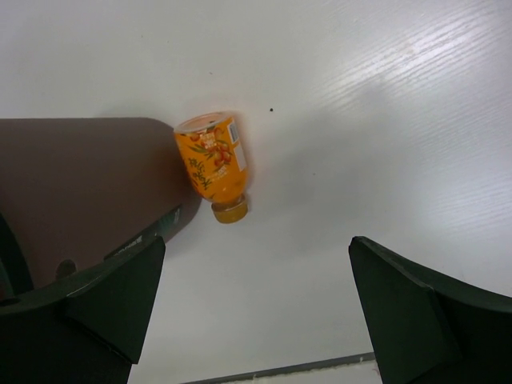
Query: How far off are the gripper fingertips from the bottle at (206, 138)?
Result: About 176 millimeters.
